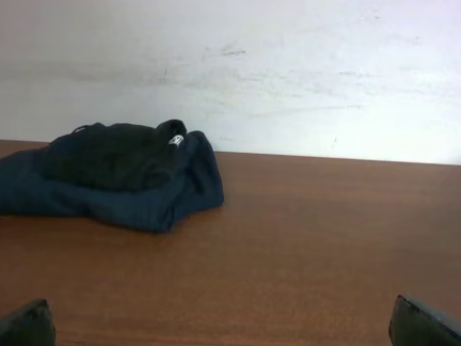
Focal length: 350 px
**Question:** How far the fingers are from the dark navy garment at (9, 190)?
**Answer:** Roughly 408 millimetres.

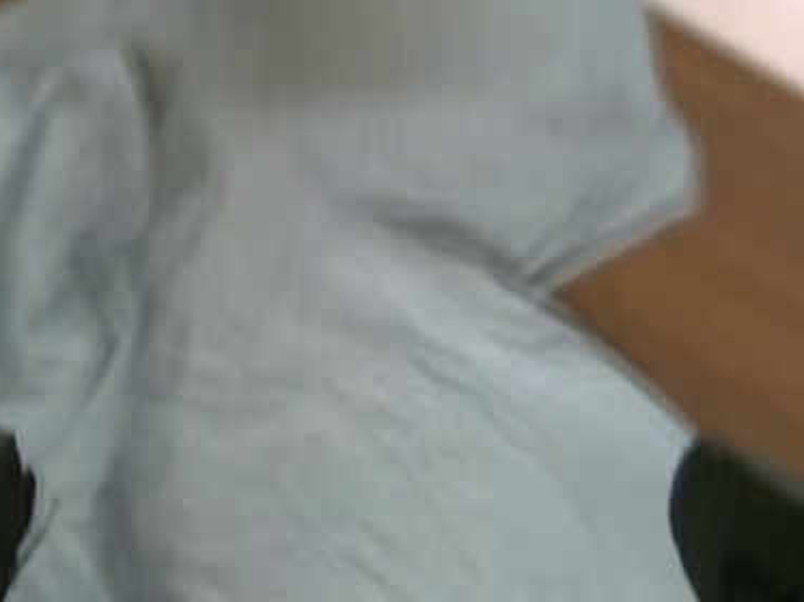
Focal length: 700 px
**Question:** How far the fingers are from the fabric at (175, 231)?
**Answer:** Roughly 233 millimetres.

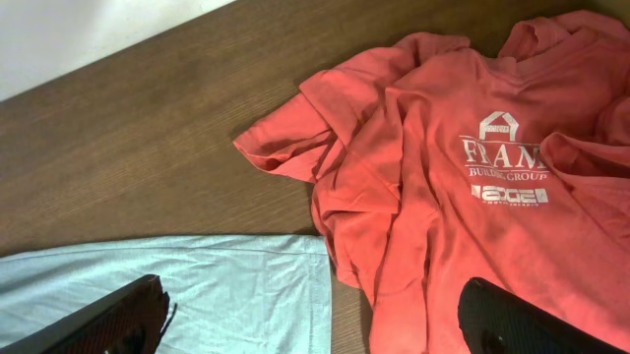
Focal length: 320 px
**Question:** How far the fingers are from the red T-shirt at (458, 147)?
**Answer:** Roughly 260 millimetres.

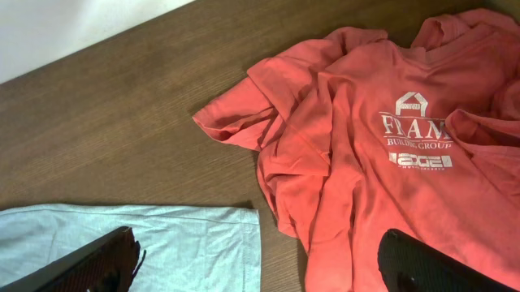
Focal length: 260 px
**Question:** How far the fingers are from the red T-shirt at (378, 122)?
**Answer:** Roughly 260 millimetres.

